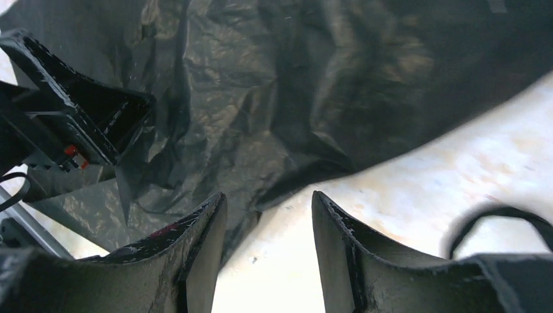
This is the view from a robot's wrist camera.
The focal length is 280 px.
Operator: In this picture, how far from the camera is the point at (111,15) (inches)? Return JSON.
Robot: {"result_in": 12.2}
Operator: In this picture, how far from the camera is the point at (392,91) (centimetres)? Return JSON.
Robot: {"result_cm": 15.7}
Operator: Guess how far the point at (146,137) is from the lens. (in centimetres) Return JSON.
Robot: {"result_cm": 25.6}
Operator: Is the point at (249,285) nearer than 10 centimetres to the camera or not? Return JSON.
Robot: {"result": false}
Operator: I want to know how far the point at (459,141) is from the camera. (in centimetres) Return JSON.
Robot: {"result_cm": 19.6}
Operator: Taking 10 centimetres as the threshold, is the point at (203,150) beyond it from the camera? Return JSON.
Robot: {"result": true}
